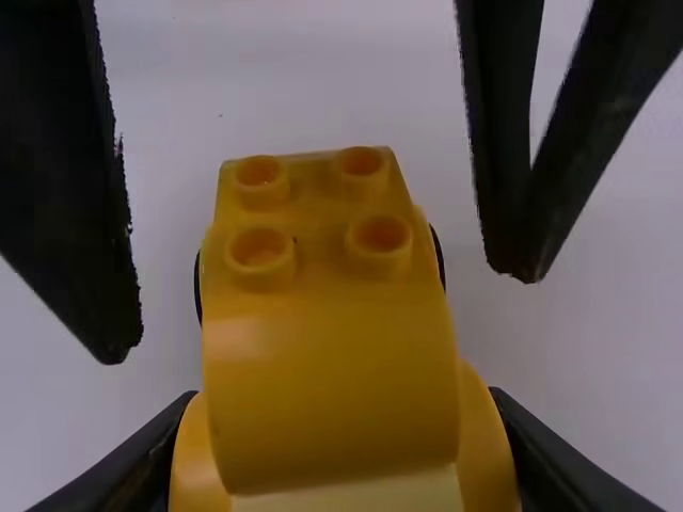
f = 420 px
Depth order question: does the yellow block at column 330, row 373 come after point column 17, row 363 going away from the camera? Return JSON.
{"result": false}
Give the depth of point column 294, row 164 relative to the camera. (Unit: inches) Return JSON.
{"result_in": 2.9}
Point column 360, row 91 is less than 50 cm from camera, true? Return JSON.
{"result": true}
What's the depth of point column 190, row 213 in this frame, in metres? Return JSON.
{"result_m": 0.155}
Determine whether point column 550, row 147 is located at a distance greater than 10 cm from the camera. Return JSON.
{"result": false}
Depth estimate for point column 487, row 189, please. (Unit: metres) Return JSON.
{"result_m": 0.085}
